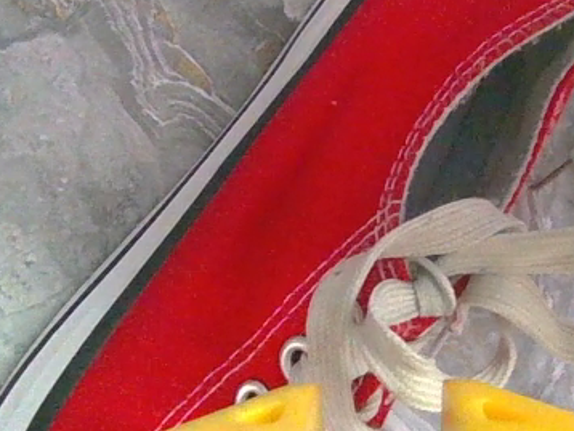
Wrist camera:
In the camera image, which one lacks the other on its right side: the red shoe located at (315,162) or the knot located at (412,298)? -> The knot
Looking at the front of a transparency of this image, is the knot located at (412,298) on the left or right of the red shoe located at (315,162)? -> Right
